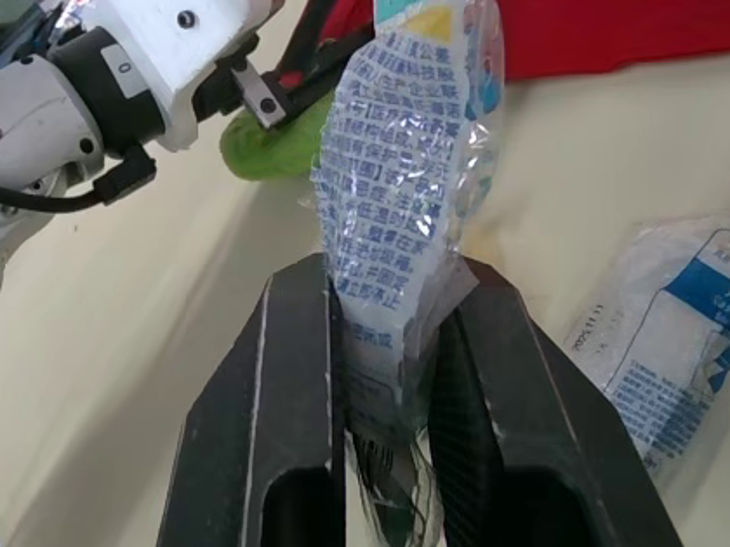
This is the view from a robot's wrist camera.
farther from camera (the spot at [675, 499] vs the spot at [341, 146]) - The spot at [675, 499].
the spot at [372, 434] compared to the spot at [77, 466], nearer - The spot at [372, 434].
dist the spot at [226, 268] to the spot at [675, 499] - 203mm.
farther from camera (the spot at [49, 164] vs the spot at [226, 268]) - The spot at [226, 268].
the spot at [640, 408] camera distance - 159mm.
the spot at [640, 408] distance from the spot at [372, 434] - 104mm.
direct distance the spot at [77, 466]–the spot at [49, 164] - 160mm.
